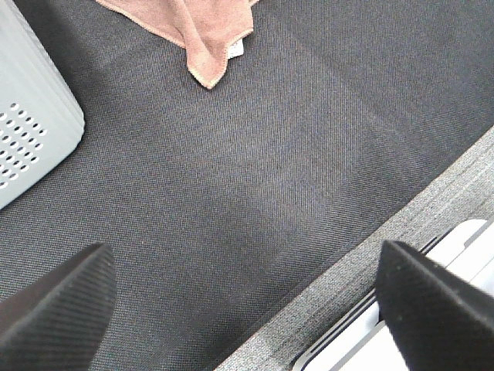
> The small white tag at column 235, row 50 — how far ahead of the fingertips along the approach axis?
12.1 in
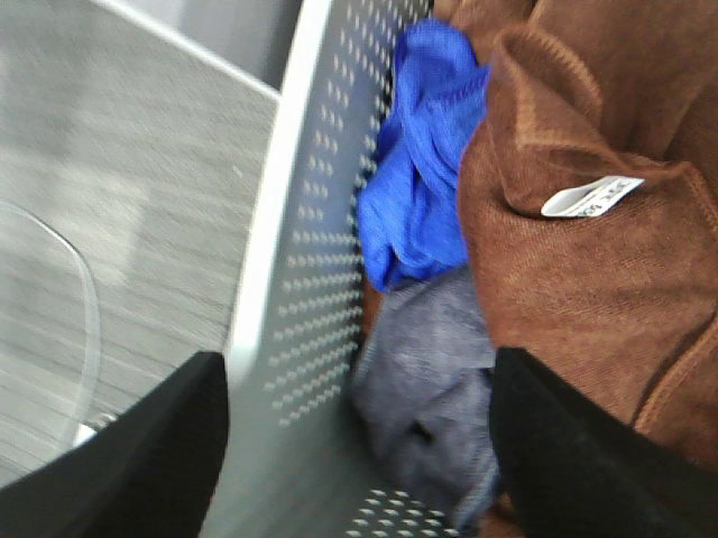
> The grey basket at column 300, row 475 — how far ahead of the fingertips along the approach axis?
4.0 in
